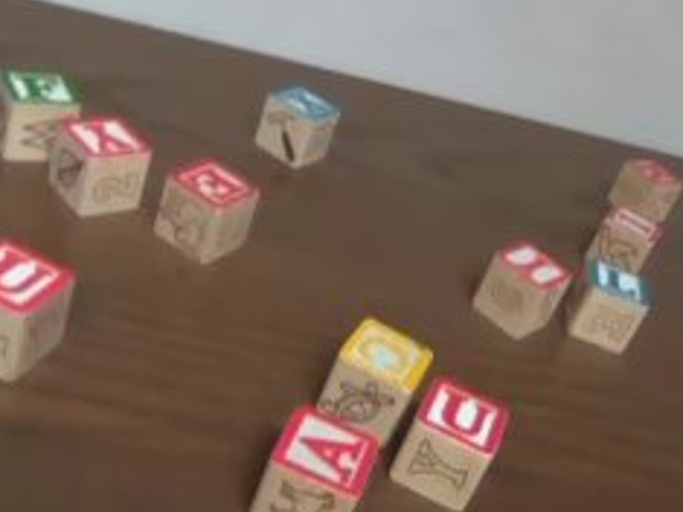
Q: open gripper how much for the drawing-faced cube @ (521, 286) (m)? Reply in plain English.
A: Width-wise, the drawing-faced cube @ (521, 286) comes in at 0.034 m.
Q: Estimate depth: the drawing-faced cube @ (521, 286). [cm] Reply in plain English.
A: The drawing-faced cube @ (521, 286) is at a depth of 43.7 cm.
